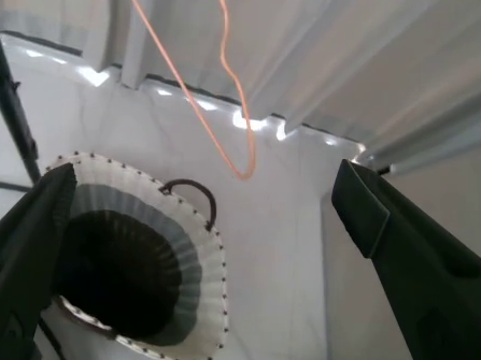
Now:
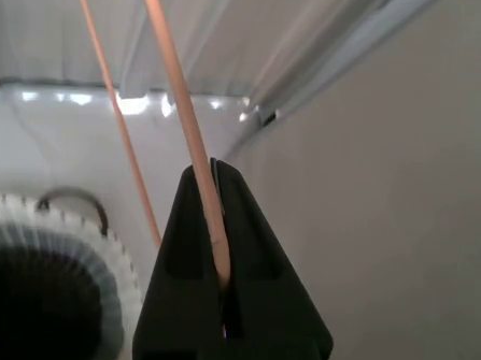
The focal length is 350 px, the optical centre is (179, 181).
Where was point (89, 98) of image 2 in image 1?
[214, 108]
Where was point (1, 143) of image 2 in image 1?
[133, 128]
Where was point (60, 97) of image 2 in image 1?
[190, 100]
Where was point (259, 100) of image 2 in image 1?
[376, 151]
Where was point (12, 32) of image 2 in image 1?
[171, 39]
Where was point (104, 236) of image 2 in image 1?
[207, 231]
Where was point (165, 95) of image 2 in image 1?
[283, 122]
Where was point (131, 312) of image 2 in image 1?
[210, 303]
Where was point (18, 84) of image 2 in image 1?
[159, 81]
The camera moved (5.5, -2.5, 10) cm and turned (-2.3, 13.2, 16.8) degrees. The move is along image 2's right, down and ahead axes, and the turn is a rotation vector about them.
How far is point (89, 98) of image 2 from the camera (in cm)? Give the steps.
Same point in image 1: (214, 108)
Lens distortion: small
Corrected for the turn = (214, 108) rotated by (2.3, -13.2, -16.8) degrees = (109, 97)
Shift in x = 109 - 89 = 20 px
Pixels from centre = 109 - 179 = -70 px
Depth = (focal length · move right - pixels from centre · move ahead) / shift = (350 · 5.5 - (-70) · 10) / 20 = (1925 - (-700)) / 20 = 2625 / 20 = 131.2 cm
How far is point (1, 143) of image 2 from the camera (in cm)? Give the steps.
Same point in image 1: (133, 128)
Lens distortion: small
Corrected for the turn = (133, 128) rotated by (2.3, -13.2, -16.8) degrees = (31, 139)
Shift in x = 31 - 1 = 30 px
Pixels from centre = 31 - 179 = -148 px
Depth = (focal length · move right - pixels from centre · move ahead) / shift = (350 · 5.5 - (-148) · 10) / 30 = (1925 - (-1480)) / 30 = 3405 / 30 = 113.5 cm
